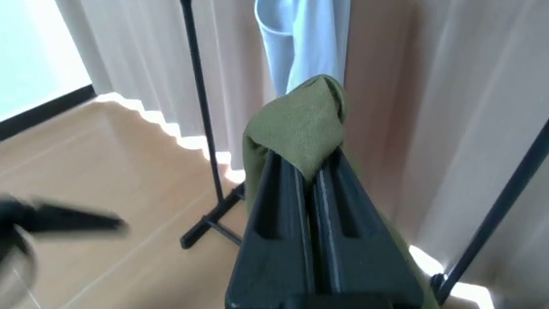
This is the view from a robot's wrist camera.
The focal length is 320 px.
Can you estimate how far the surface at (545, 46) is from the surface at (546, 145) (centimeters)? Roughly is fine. Somewhere around 23cm.
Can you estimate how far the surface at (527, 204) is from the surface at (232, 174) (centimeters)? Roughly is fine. Somewhere around 95cm.
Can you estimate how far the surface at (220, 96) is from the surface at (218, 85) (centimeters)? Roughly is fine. Somewhere around 4cm.
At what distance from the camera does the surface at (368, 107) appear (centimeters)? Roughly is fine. Roughly 78cm.
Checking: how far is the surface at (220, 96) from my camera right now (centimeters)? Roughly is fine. Looks like 107cm.
